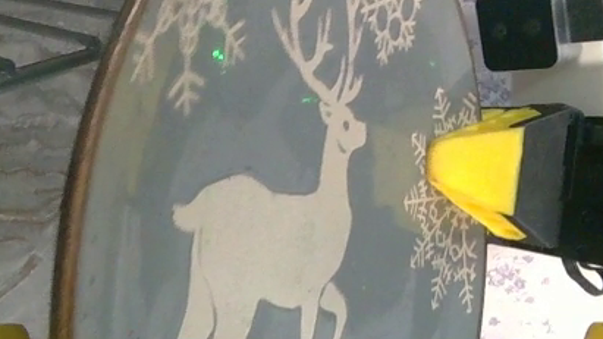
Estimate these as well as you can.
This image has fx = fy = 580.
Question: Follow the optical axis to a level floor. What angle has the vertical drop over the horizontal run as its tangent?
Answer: approx. 30 degrees

